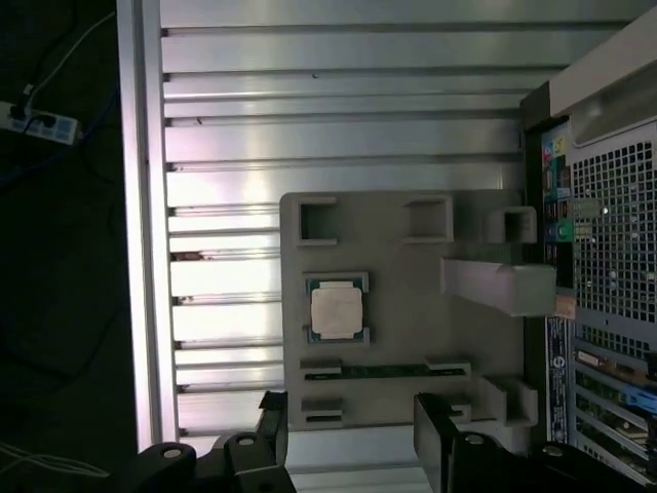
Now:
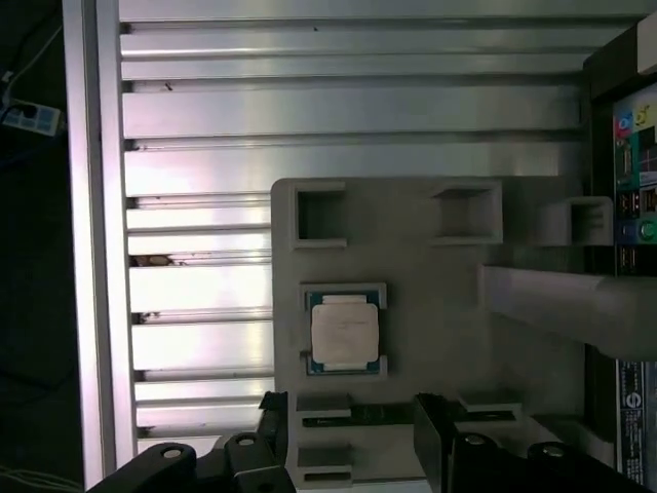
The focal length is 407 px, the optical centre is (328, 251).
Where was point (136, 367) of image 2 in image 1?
[175, 338]
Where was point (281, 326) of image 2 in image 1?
[288, 306]
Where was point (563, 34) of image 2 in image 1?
[505, 79]
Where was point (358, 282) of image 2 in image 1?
[347, 272]
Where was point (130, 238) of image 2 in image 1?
[171, 239]
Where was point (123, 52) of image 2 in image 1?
[165, 96]
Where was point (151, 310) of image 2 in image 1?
[186, 295]
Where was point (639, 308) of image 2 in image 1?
[518, 282]
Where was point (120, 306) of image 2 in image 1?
[163, 292]
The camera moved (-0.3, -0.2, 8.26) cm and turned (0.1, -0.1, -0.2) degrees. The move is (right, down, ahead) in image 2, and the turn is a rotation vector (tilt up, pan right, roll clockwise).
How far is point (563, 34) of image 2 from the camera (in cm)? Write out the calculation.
Match in image 1: (505, 79)
Lens distortion: small
Corrected for the turn = (505, 79) rotated by (-0.1, 0.1, 0.2) degrees = (506, 80)
Shift in x = 506 - 563 = -57 px
Pixels from centre = 506 - 328 = 178 px
Depth = (focal length * move right - pixels from centre * move ahead) / shift = (407 * (-0.3) - 178 * 8.26) / (-57) = (-122.1 - 1470.28) / (-57) = -1592.38 / (-57) = 27.9 cm
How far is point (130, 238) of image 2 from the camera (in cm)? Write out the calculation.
Match in image 1: (171, 239)
Lens distortion: small
Corrected for the turn = (171, 239) rotated by (-0.1, 0.1, 0.2) degrees = (172, 239)
Shift in x = 172 - 130 = 42 px
Pixels from centre = 172 - 328 = -156 px
Depth = (focal length * move right - pixels from centre * move ahead) / shift = (407 * (-0.3) - (-156) * 8.26) / 42 = (-122.1 - (-1288.56)) / 42 = 1166.46 / 42 = 27.8 cm
